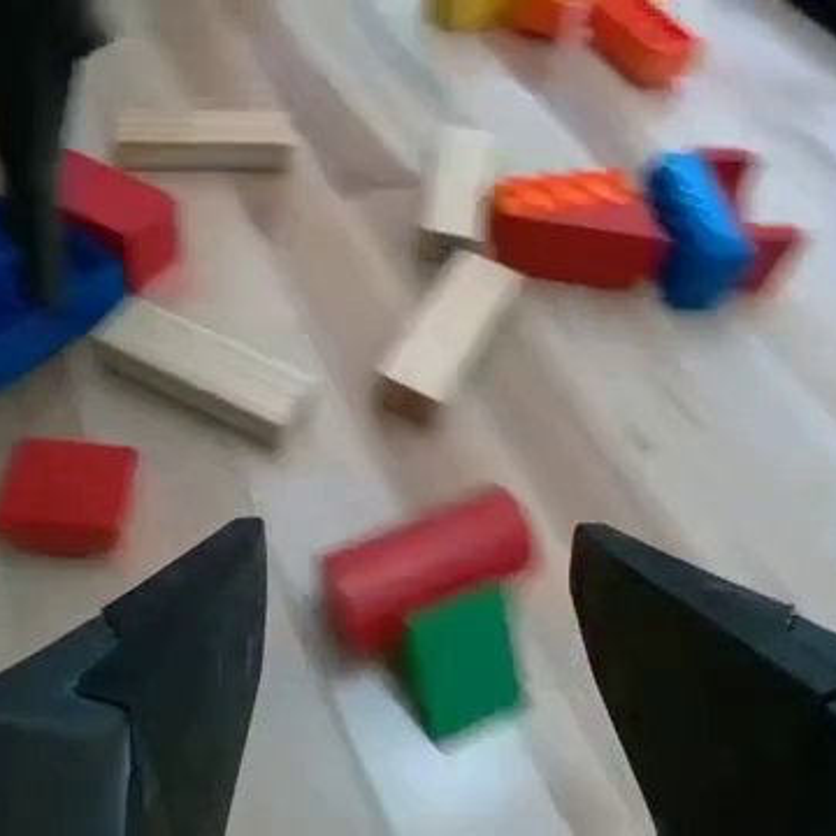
In a straight line, how far is the blue brick at (709, 256) from the fingertips in inches?
9.4 inches
The orange block at (642, 38) sideways from the fingers: how far in inches?
right 5.5 inches
how far away is the red block at (59, 512) from the camera in this shot
I need it in inches.
8.5 inches
What's the distance to the orange block at (642, 38) from the camera position in inches?
16.0 inches
Please say if the red block at (59, 512) is on the left or right of the tool.
left
